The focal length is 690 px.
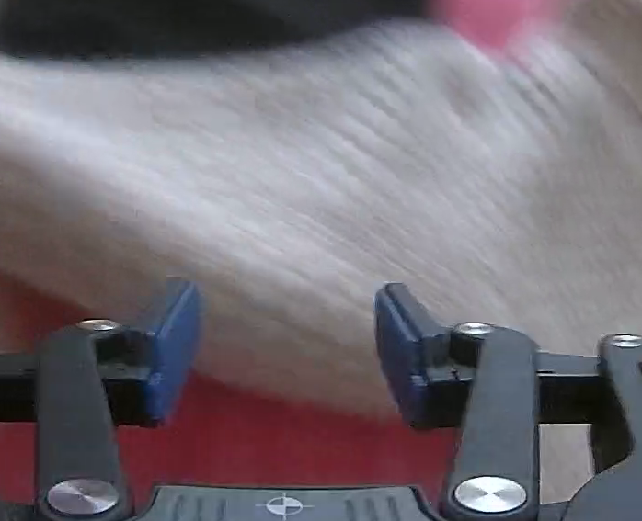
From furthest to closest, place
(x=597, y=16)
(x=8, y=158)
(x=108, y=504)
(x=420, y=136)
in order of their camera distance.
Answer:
1. (x=597, y=16)
2. (x=420, y=136)
3. (x=8, y=158)
4. (x=108, y=504)

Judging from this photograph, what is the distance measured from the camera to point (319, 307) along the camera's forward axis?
22.8cm

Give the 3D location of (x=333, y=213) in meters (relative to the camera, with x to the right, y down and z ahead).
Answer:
(0.005, -0.018, 0.258)

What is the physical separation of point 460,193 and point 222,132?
0.109 meters

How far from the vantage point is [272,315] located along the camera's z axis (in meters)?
0.217

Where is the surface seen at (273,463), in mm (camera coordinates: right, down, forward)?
(-15, 70, 228)

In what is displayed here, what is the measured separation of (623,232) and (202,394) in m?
0.252

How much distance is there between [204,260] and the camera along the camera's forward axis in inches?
8.12

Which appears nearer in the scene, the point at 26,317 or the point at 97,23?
the point at 26,317

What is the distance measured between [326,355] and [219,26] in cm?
15.9

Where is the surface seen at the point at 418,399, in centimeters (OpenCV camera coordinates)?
(1.5, 2.1, 10.2)

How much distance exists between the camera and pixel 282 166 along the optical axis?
26.0 cm

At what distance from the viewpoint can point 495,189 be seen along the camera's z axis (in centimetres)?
31.7

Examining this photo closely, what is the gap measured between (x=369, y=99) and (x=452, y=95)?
5.0 cm

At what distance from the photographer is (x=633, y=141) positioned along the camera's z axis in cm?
39.6

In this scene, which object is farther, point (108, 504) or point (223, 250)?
point (223, 250)

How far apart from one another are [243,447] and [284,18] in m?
0.201

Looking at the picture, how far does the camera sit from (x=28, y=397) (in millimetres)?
91

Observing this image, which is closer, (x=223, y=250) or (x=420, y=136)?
(x=223, y=250)

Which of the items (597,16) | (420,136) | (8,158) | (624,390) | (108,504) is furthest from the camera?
(597,16)

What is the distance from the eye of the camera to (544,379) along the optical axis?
9.6 cm

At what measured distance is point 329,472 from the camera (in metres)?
0.235

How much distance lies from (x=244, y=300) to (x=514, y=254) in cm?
14.2
